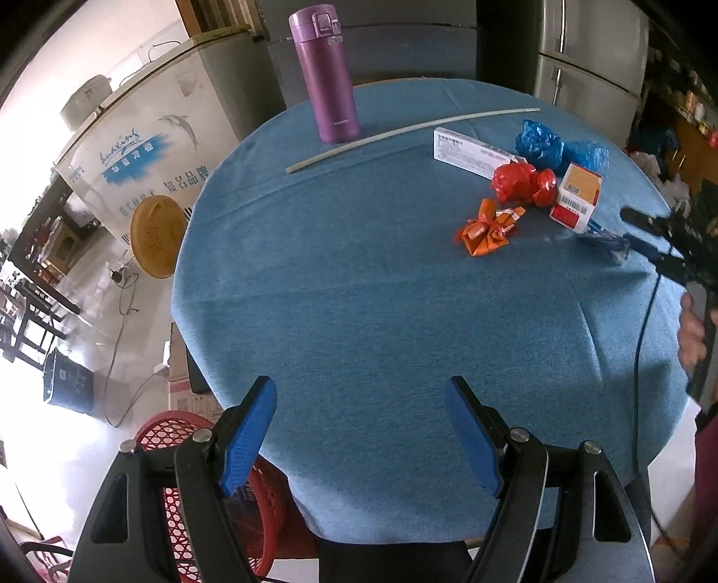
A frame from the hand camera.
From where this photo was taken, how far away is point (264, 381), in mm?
Approximately 108 millimetres.
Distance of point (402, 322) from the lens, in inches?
Looks like 8.4 inches.
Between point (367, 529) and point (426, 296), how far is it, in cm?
About 18.8 centimetres, straight-line.
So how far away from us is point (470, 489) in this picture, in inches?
Close to 5.8 inches.
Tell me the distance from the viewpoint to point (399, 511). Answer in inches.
About 5.8 inches from the camera.
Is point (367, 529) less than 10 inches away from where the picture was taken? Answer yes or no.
yes
